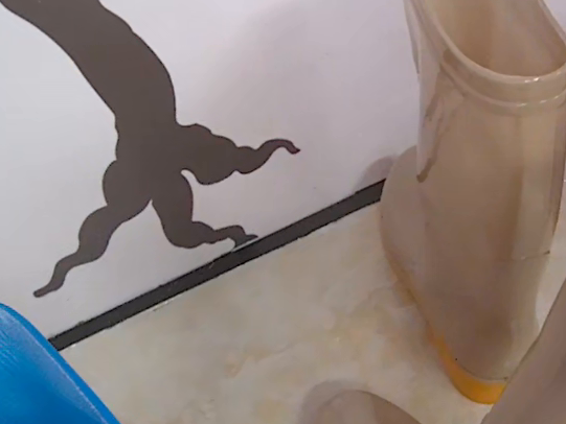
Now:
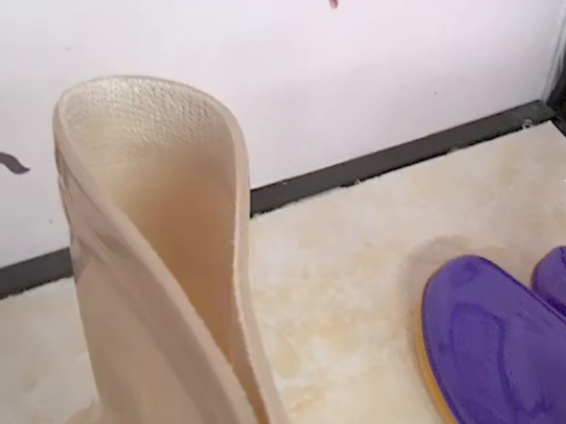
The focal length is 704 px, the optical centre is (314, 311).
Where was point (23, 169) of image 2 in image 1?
[296, 150]
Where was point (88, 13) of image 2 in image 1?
[336, 27]
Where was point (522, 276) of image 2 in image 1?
out of view
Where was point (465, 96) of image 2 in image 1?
out of view
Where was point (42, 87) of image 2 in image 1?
[308, 86]
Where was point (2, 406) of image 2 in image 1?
[309, 304]
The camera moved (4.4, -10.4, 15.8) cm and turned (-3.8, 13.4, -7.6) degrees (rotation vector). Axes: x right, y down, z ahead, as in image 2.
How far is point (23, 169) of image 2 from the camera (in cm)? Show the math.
Match in image 1: (296, 150)
Lens distortion: small, but non-square pixels can throw off triangulation
Depth by eye ≈ 44.5 cm
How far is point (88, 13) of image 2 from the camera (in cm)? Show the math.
Match in image 1: (336, 27)
Lens distortion: small, but non-square pixels can throw off triangulation
Depth by eye ≈ 39.9 cm
